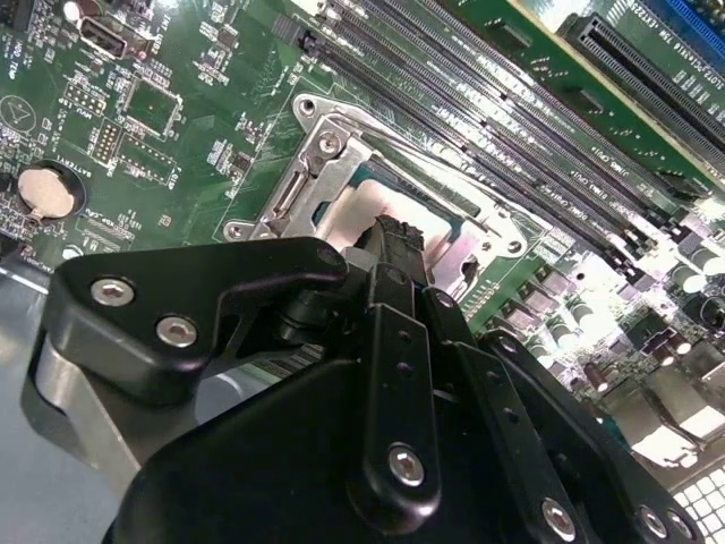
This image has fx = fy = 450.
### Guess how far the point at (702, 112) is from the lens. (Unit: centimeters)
14.5

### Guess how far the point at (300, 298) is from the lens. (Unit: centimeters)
10.4

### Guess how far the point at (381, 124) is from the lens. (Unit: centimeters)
15.4

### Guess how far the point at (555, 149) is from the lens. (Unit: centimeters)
15.7

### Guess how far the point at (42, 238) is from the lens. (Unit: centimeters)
18.0

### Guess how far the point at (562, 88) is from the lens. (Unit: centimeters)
13.5

